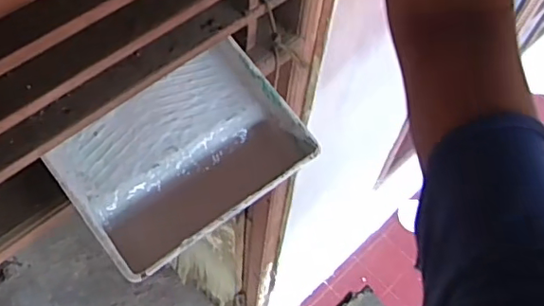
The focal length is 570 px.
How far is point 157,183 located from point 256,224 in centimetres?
84.1

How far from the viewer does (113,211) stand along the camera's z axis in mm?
685

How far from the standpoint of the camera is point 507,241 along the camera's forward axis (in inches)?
10.28

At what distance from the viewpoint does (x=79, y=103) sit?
2.106 feet

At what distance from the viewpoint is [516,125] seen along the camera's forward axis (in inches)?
10.90

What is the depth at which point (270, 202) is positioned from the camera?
1.35 meters

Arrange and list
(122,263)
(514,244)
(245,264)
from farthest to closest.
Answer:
(245,264) > (122,263) > (514,244)

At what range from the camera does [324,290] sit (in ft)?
8.98

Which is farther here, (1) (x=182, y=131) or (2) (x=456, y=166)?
(1) (x=182, y=131)

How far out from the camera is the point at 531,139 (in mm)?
275

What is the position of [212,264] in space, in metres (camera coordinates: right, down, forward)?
(-0.219, 0.414, 2.099)

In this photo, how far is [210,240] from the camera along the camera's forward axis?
1.86 m

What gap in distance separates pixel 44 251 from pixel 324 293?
1.31m

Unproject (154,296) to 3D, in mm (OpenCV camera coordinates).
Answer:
(-526, 643, 2547)

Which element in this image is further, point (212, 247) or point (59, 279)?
point (59, 279)

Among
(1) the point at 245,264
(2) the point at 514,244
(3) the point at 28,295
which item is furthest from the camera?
(3) the point at 28,295

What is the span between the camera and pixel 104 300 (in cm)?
249.3

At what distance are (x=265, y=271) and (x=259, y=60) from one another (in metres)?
1.11

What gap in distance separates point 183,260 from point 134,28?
185.0 cm

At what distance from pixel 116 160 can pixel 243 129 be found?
170 mm

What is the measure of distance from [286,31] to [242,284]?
141.0 centimetres

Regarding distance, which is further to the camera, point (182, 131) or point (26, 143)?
point (182, 131)

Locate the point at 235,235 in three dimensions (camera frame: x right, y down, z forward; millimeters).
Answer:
(-109, 247, 1698)
